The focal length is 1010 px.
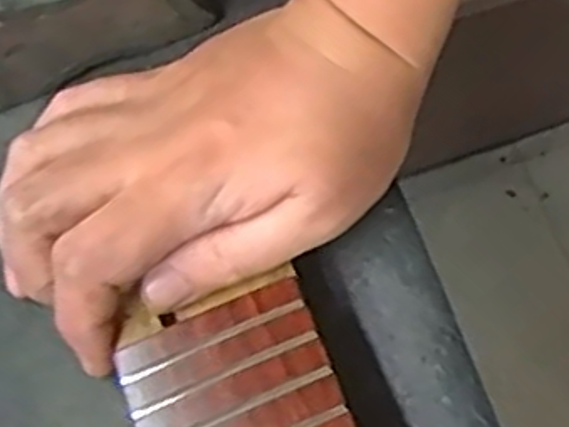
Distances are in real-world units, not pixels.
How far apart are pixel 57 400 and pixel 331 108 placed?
14.6cm

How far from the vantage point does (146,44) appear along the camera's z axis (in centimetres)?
44.5

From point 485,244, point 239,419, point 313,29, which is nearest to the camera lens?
point 239,419

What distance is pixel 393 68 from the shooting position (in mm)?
374

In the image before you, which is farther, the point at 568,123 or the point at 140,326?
the point at 568,123

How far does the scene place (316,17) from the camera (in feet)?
1.243

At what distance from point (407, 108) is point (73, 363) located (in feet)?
0.506

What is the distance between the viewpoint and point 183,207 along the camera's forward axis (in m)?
0.358

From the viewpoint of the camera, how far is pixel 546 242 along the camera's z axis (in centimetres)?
120.3

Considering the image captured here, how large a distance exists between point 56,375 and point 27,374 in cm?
1.1

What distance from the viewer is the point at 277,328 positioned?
0.353 metres

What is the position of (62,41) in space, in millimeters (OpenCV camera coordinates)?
(-88, -70, 426)

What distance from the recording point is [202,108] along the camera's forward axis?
1.225 ft

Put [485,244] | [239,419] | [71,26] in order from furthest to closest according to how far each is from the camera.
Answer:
[485,244] > [71,26] > [239,419]

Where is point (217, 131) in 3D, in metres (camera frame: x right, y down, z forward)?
(-0.023, -0.029, 0.366)

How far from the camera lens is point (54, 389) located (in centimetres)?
39.2

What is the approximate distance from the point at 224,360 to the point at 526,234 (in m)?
0.914

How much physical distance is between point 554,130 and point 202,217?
97.2cm

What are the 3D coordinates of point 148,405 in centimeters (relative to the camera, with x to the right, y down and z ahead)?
(-4.4, 6.3, 35.1)

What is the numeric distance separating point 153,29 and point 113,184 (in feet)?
0.316

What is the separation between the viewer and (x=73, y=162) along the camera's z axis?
373mm

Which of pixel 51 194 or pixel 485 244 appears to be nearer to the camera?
pixel 51 194
